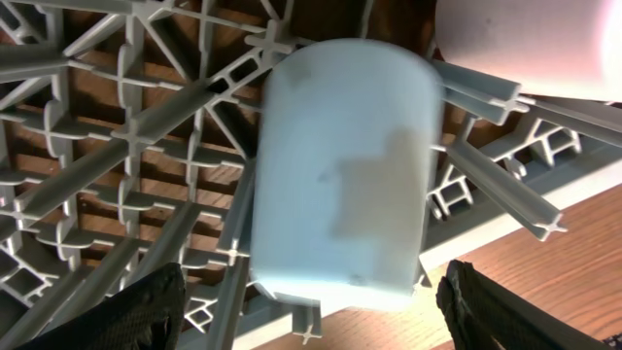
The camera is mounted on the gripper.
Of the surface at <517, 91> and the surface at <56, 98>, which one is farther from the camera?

the surface at <56, 98>

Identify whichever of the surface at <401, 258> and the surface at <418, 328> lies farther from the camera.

the surface at <418, 328>

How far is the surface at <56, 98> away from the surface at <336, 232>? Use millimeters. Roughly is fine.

168 millimeters

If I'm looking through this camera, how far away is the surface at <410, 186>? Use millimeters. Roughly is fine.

105 millimeters

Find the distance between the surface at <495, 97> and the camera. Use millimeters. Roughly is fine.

97 millimeters

